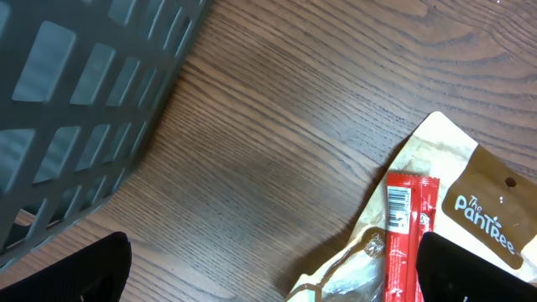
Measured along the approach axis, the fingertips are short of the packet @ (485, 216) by 86 millimetres.
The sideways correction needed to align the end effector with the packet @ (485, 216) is 158 millimetres to the right.
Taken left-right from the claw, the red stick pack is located 103 millimetres to the right.
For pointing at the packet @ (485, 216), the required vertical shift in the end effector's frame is down.
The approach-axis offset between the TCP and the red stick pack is 91 millimetres.
